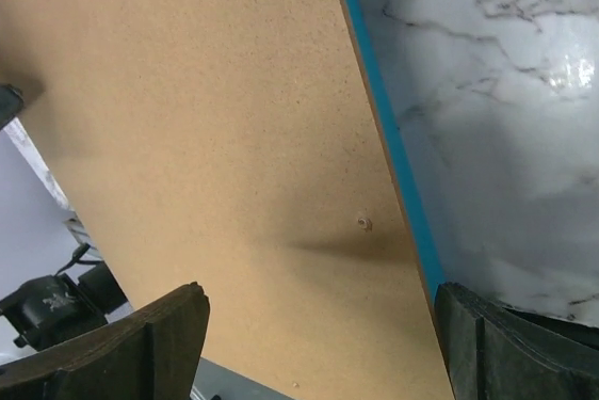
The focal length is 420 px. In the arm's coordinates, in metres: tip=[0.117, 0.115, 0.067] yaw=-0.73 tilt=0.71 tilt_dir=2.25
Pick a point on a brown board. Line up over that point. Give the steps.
Brown board: pixel (199, 120)
Where the gripper would land: (348, 266)
Gap right in the picture ≈ -0.077 m
Gap up in the picture ≈ 0.034 m
Picture right, in the arm's axes = (cos(yaw), sin(yaw)) = (cos(-0.73), sin(-0.73)) = (0.745, -0.667)
Picture up, in the arm's axes = (-sin(yaw), cos(yaw)) = (0.667, 0.745)
Move = gap right × picture right + gap up × picture up = -0.077 × (0.745, -0.667) + 0.034 × (0.667, 0.745) = (-0.035, 0.077) m
New position = tip + move = (0.117, 0.115) + (-0.035, 0.077) = (0.082, 0.192) m
Length of the move = √((-0.035)² + 0.077²) = 0.085 m
Already lined up (within 0.02 m)? 0.085 ≥ 0.02, so no
